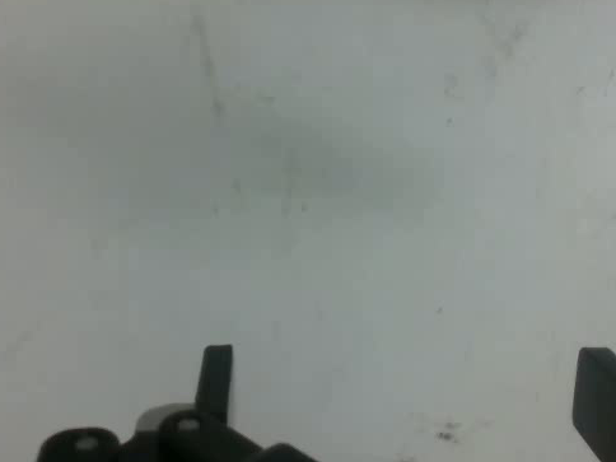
**Question:** If I'm looking through this camera, how far away is the spot at pixel x=360, y=404? Round it. Tell me briefly.
**Answer:** About 0.37 m.

**Question:** What's the depth to the spot at pixel x=362, y=119? Round it. Tell me briefly.
**Answer:** Somewhere near 0.39 m.

**Question:** Would the spot at pixel x=116, y=199 be more than 0.5 m from the camera in this shot? True or false?
**Answer:** False

**Question:** What's the distance to the spot at pixel x=42, y=65 from the camera position? Round it. Tell me briefly.
**Answer:** It's 0.41 m away.

